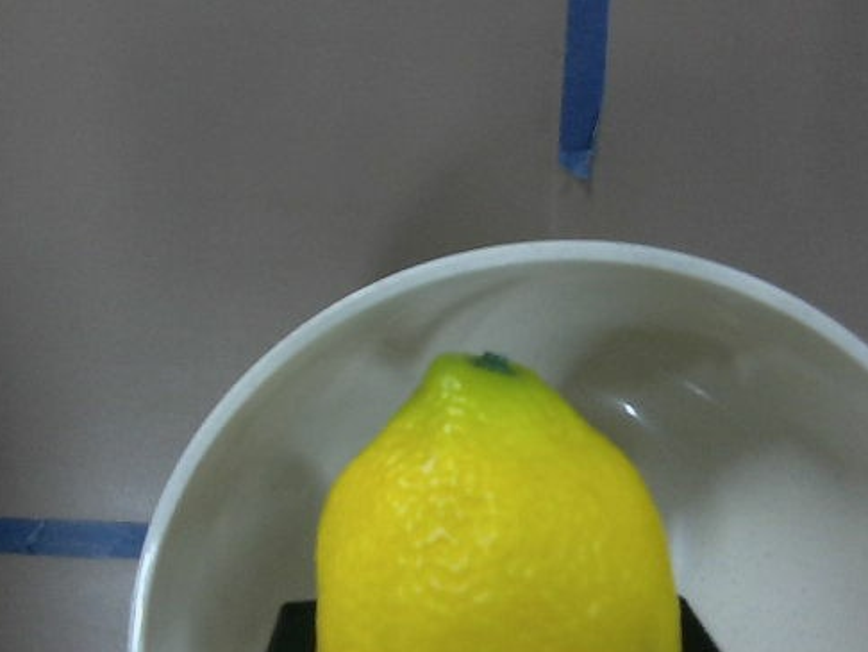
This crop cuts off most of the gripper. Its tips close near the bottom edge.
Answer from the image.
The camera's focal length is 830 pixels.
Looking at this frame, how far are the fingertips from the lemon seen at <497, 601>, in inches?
1.2 in away.
